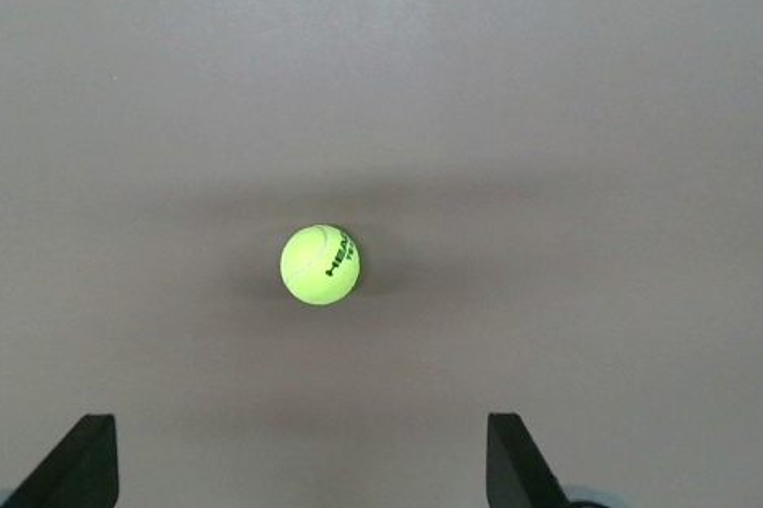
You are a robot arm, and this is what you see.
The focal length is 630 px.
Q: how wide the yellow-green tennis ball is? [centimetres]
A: 6.0
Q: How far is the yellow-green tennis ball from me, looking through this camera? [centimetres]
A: 47.6
